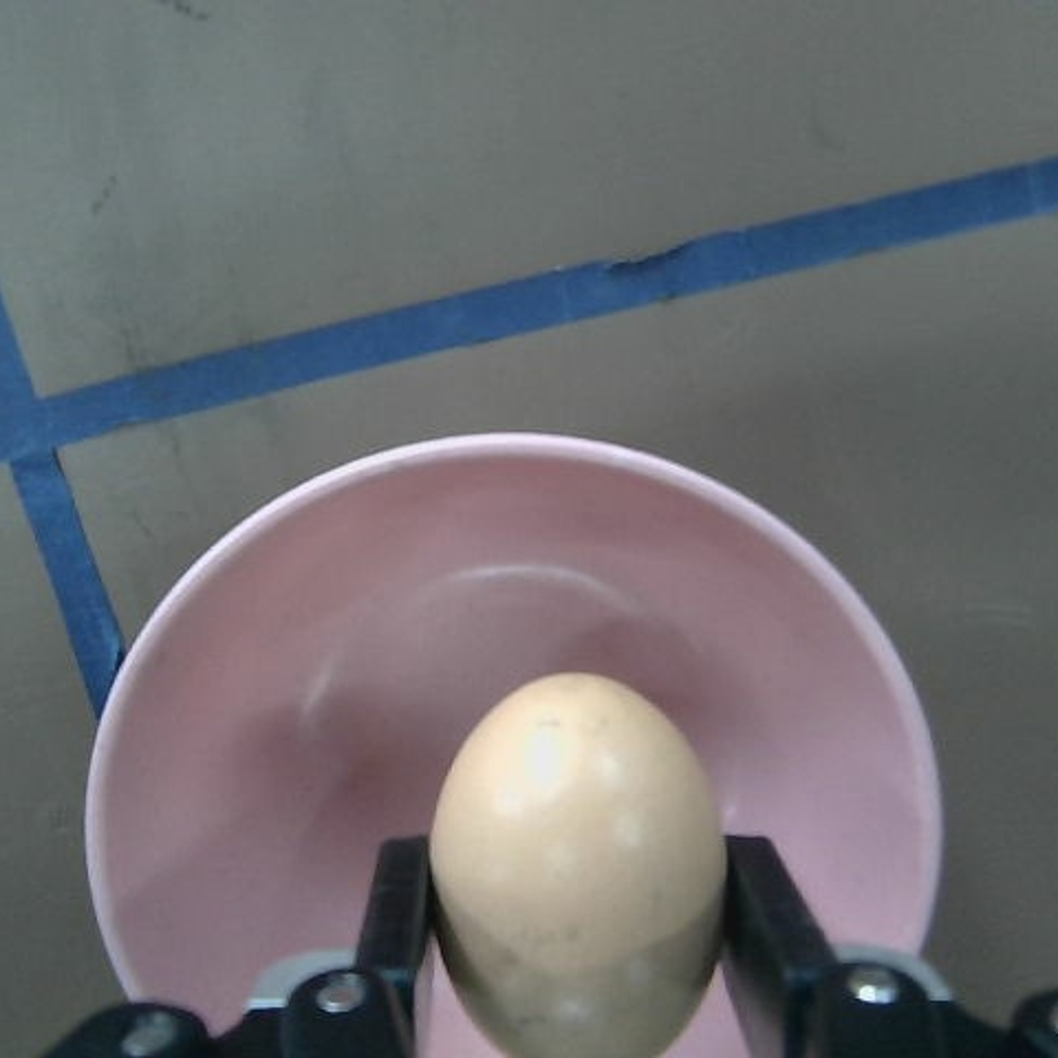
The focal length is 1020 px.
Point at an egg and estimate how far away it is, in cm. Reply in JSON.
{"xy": [574, 832], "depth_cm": 13.1}
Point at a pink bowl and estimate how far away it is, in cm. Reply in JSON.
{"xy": [300, 693], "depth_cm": 20.2}
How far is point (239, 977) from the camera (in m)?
0.183
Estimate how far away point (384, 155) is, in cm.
19.5
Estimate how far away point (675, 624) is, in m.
0.196
